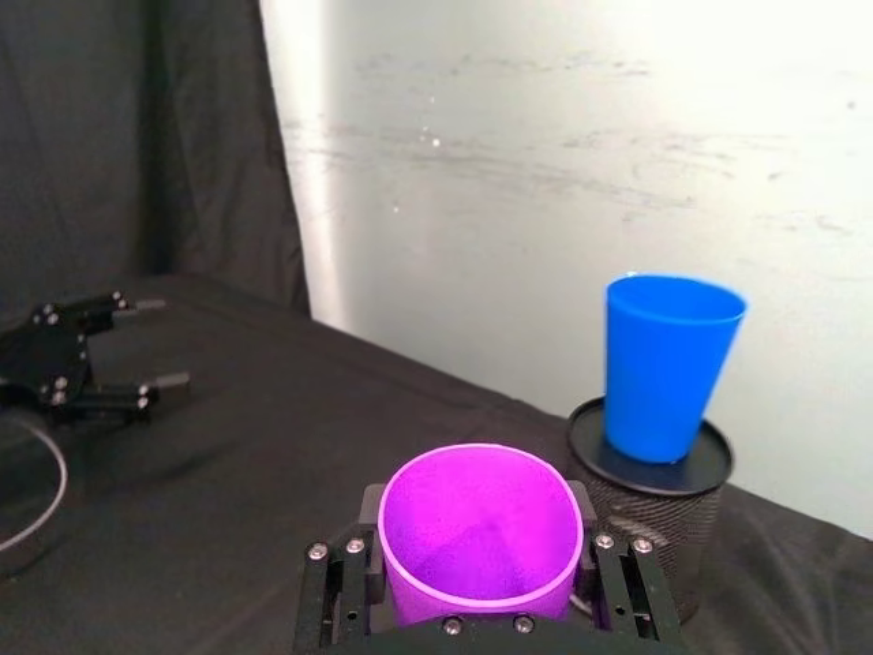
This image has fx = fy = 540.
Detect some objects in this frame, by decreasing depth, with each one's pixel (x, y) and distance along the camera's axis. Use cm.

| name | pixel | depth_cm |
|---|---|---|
| black mesh container | [674, 506] | 24.8 |
| blue cup | [670, 339] | 23.1 |

